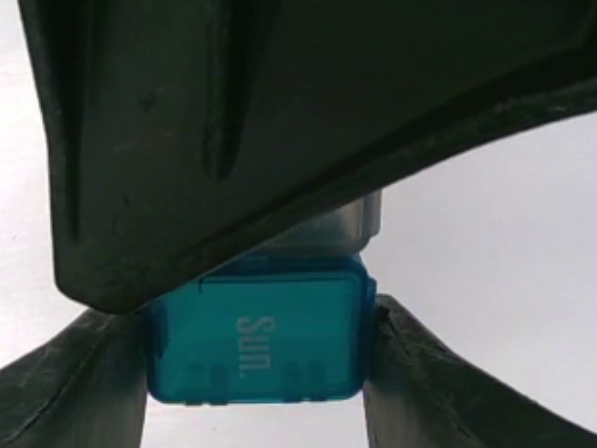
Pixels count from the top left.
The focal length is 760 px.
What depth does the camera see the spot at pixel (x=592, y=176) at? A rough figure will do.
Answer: 35 cm
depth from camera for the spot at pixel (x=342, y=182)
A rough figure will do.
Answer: 9 cm
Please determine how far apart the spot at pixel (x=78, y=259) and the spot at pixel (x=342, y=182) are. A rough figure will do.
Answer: 4 cm
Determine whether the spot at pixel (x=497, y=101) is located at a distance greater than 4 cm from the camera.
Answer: yep
